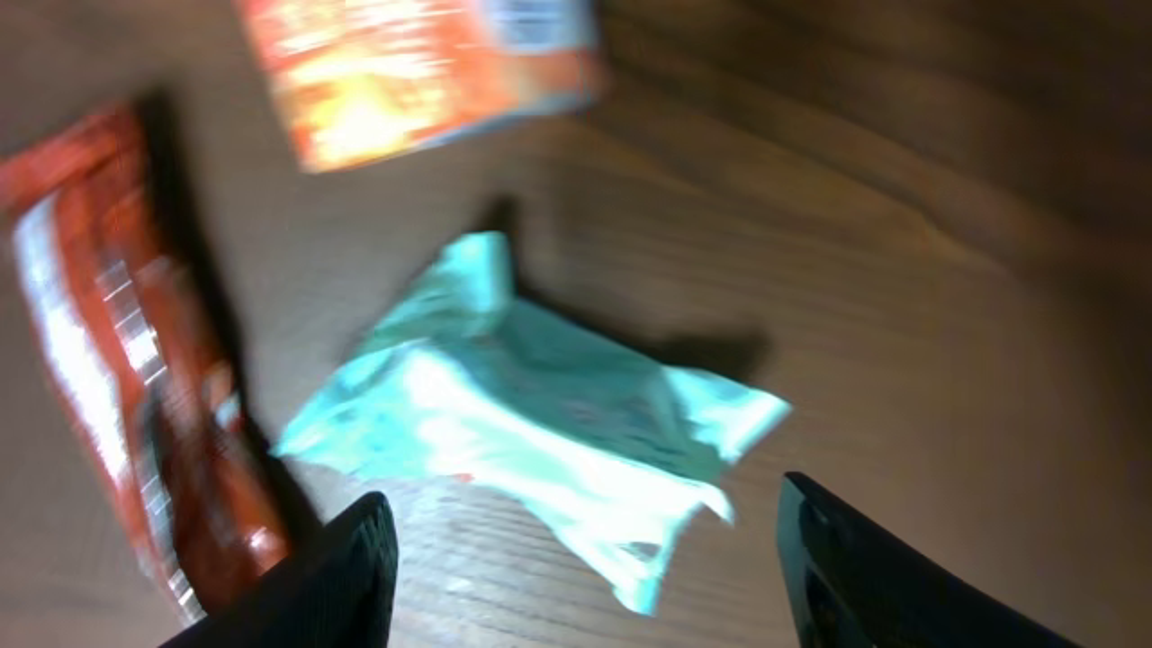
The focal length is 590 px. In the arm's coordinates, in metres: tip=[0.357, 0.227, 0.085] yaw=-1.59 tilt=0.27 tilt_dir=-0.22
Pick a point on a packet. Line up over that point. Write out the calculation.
Packet: at (137, 366)
Spot straight below the gripper: (559, 424)
Error right in the picture: about -0.114 m
Error up in the picture: about 0.011 m
Picture right, in the arm's axes = (cos(yaw), sin(yaw)) = (cos(-1.59), sin(-1.59)) = (-0.019, -1.000)
Picture up, in the arm's axes = (-sin(yaw), cos(yaw)) = (1.000, -0.019)
Move = error right * picture right + error up * picture up = -0.114 * (-0.019, -1.000) + 0.011 * (1.000, -0.019) = (0.013, 0.114) m
Target = tip + move = (0.357, 0.227) + (0.013, 0.114) = (0.370, 0.341) m
Distance to move = sqrt(0.013^2 + 0.114^2) = 0.115 m
Lined up before moving (within 0.02 m)? 0.115 >= 0.02, so no
